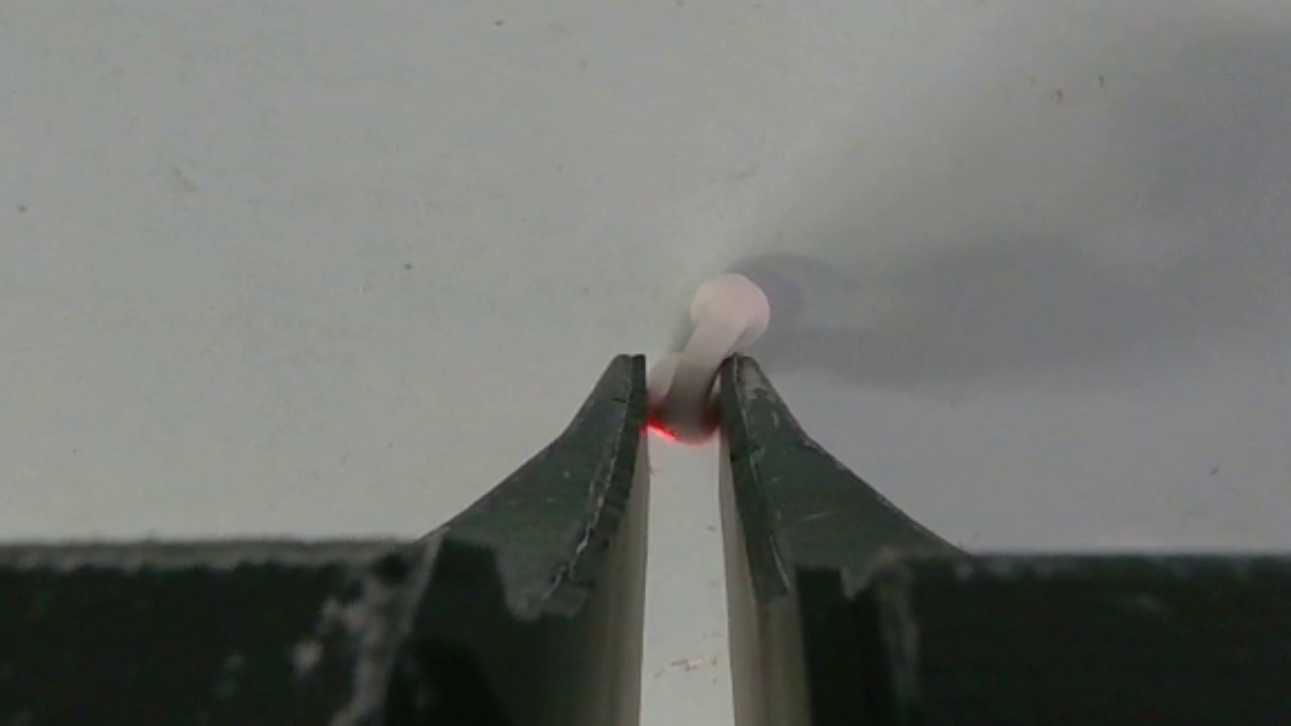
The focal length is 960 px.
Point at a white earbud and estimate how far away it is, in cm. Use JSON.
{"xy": [731, 310], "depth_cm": 16.1}
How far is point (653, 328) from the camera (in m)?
0.16
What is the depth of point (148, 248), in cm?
14.0
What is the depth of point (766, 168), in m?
0.16
